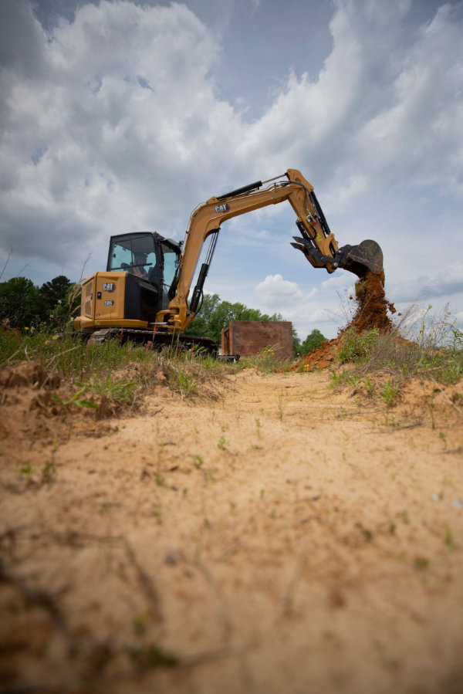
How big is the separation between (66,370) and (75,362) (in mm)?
200

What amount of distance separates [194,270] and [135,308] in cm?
182

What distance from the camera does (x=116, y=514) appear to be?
1.23m

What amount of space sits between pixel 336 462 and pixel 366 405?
154 centimetres

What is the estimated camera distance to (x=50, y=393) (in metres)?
2.18

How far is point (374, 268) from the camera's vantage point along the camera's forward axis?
6945 millimetres

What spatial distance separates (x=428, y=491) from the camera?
1.43m

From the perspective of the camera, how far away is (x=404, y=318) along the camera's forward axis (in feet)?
14.9

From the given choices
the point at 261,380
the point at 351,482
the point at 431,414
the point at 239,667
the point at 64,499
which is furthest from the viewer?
the point at 261,380

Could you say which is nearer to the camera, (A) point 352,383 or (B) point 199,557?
(B) point 199,557

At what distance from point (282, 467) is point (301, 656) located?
3.26 ft

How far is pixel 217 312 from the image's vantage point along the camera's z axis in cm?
4322

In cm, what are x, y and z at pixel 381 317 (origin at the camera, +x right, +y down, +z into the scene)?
(330, -64, 681)

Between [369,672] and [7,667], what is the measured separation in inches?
31.1

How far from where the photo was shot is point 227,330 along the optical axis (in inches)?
507

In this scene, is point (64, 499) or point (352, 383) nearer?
point (64, 499)

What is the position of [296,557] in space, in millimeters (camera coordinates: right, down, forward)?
(218, 705, 1037)

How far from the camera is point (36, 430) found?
186cm

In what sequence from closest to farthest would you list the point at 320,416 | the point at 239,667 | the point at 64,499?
the point at 239,667, the point at 64,499, the point at 320,416

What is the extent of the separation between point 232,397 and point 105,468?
2624mm

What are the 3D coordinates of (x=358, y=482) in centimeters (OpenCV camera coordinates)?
(62, 67, 152)

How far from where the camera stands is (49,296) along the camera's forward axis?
92.7ft

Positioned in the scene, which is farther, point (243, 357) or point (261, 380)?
point (243, 357)
